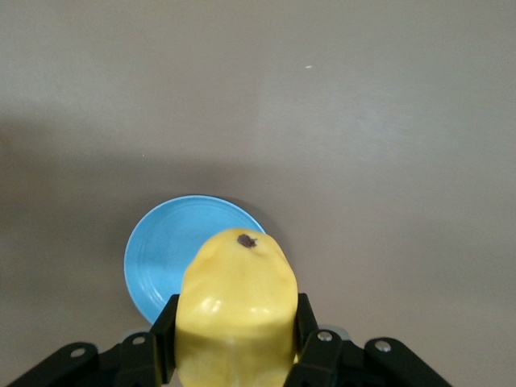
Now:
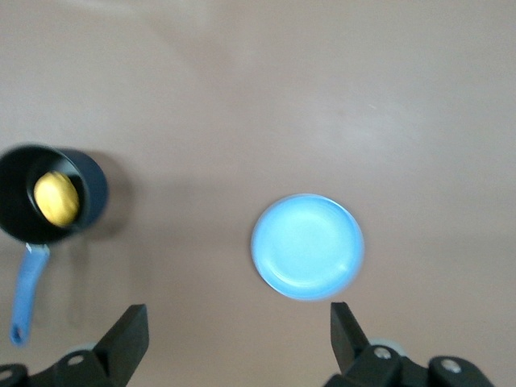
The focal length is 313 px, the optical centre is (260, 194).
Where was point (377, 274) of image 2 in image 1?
hidden
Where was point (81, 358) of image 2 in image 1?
on the gripper
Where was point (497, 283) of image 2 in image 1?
[484, 345]
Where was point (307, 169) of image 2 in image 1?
[206, 158]
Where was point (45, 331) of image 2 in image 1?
out of view
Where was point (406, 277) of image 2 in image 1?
[348, 325]
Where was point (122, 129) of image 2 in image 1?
out of view
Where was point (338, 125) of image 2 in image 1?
[253, 93]
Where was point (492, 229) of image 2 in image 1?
[482, 265]
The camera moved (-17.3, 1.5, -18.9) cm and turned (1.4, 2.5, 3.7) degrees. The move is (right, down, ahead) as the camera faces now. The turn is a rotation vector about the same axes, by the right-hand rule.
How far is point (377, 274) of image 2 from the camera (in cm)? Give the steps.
Same point in image 1: hidden, so can't triangulate
Estimated depth ≈ 59.8 cm
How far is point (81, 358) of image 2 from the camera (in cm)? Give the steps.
Same point in image 1: it moves with the camera, so can't triangulate
Estimated depth ≈ 10.3 cm
